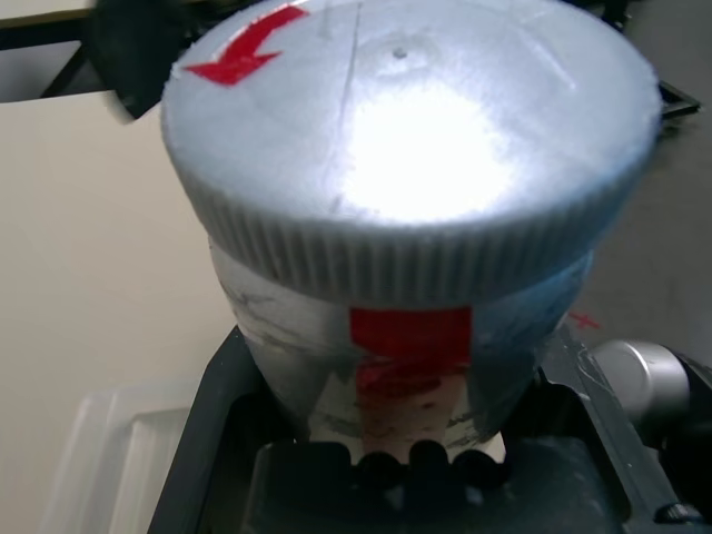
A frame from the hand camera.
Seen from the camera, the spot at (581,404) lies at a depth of 3 in.
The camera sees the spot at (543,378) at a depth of 3 in.
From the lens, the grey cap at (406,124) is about 2 in away.
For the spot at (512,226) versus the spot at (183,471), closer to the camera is the spot at (512,226).
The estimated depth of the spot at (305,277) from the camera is 2 in.
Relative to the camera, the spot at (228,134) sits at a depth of 2 in.
